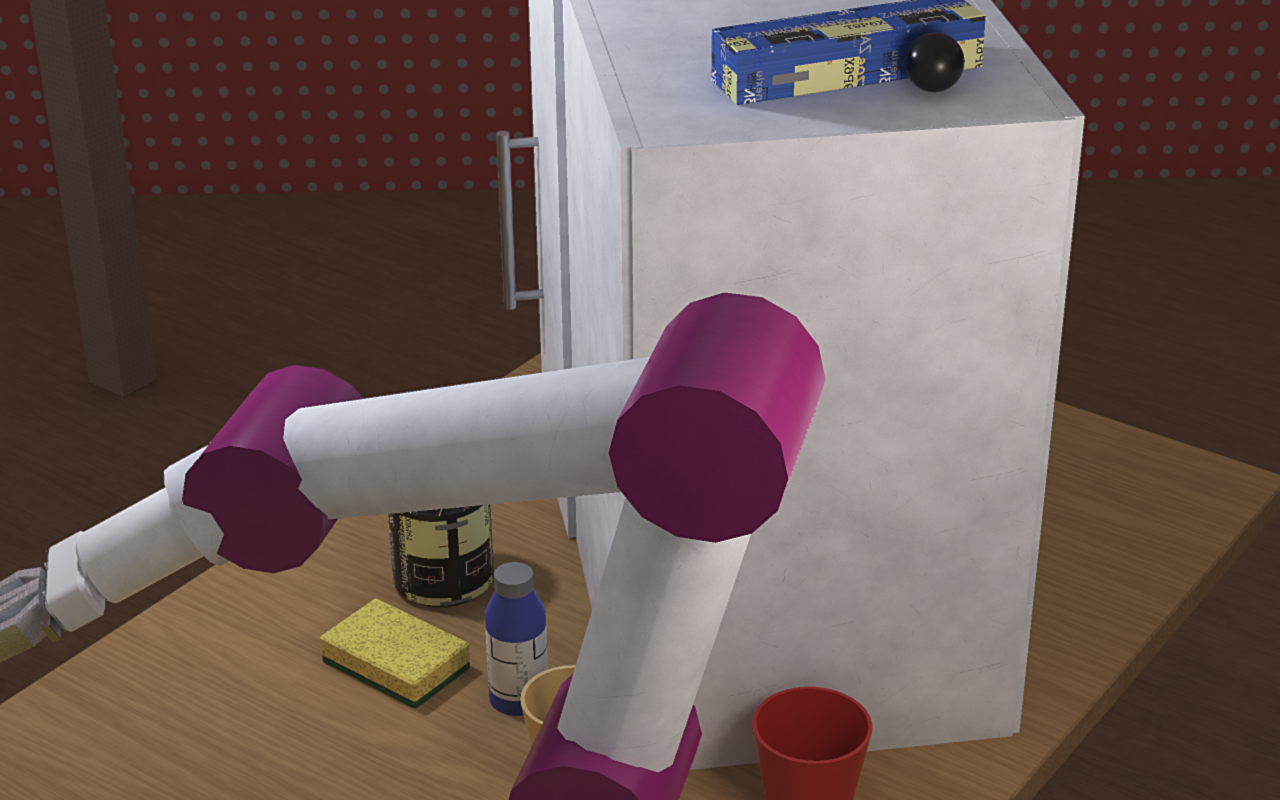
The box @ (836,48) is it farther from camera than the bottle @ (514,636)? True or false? false
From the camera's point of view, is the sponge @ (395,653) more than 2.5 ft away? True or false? true
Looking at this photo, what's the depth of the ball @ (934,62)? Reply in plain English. 4.8 ft.
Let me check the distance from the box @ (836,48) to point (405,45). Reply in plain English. roughly 10.1 ft
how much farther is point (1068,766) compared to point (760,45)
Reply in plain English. 5.2 ft.
